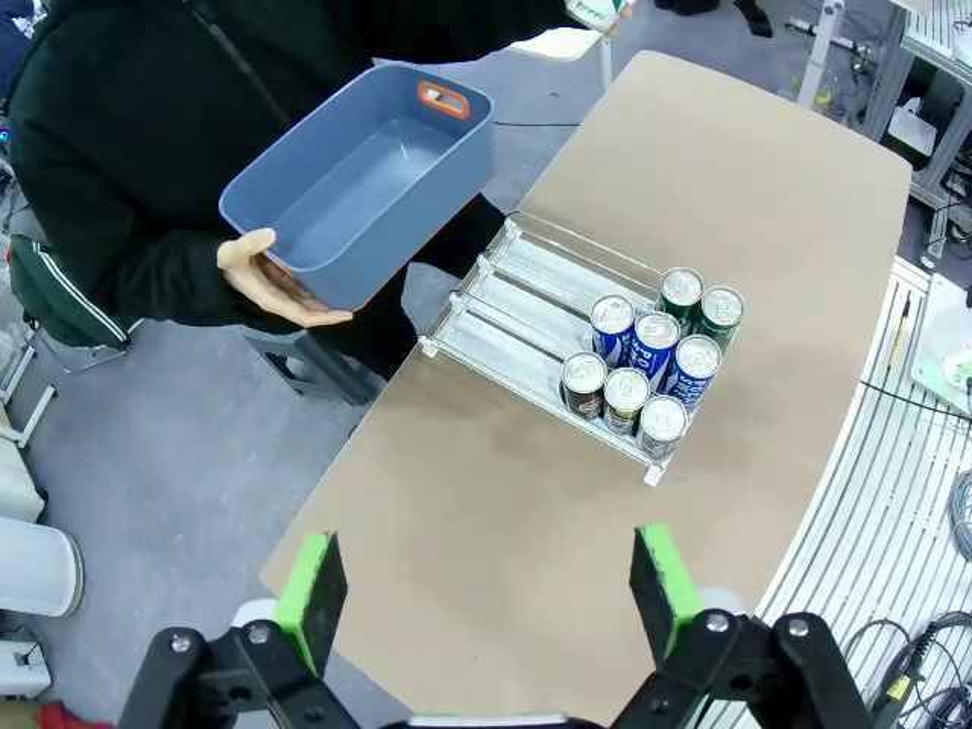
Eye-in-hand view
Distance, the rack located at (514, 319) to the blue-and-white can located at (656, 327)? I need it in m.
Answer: 0.243 m
